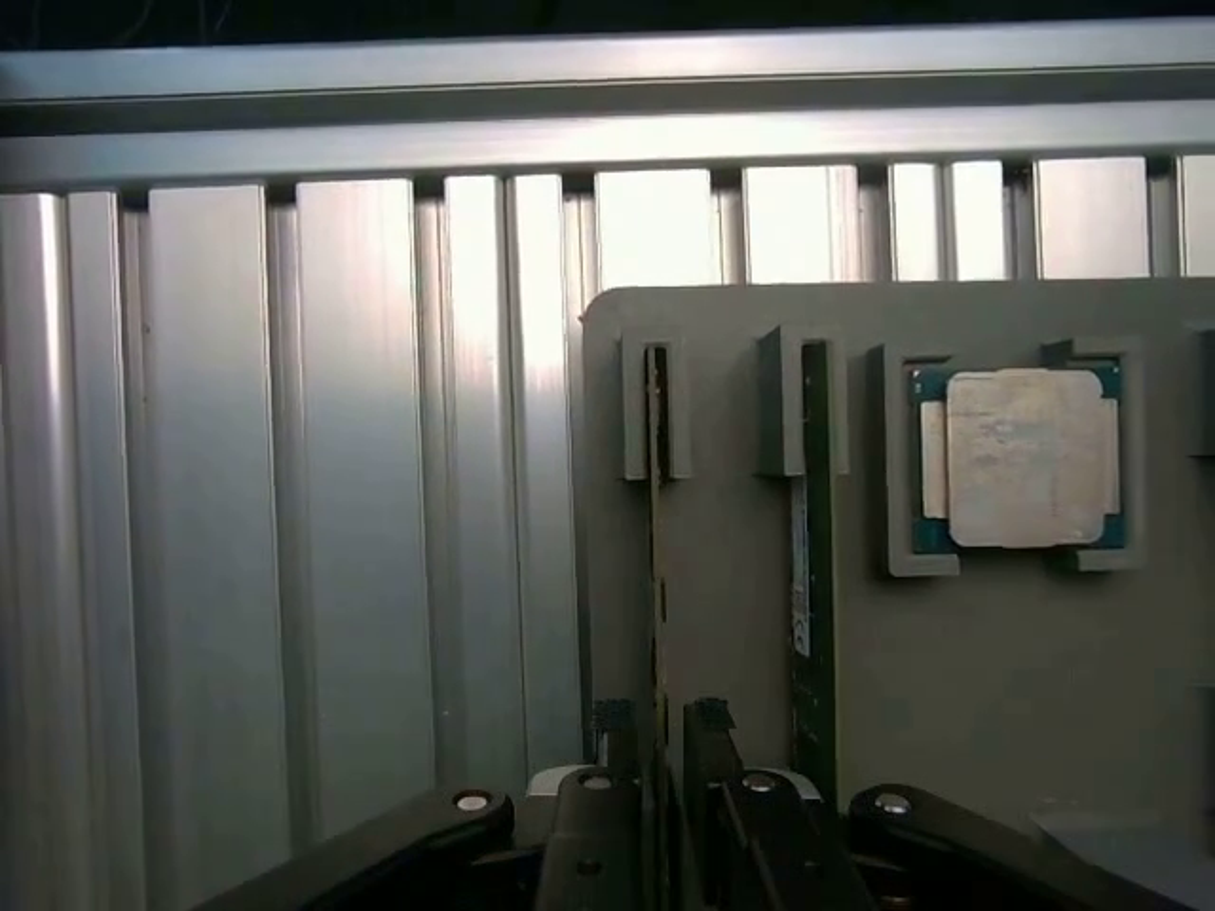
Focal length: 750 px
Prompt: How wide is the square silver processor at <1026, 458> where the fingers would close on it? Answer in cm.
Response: Approx. 4 cm

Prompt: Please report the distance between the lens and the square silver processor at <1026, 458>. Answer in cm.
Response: Approx. 18 cm

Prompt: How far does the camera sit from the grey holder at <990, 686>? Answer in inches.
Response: Approx. 8 in

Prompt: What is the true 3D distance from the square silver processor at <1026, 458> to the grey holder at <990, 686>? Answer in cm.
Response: Approx. 6 cm

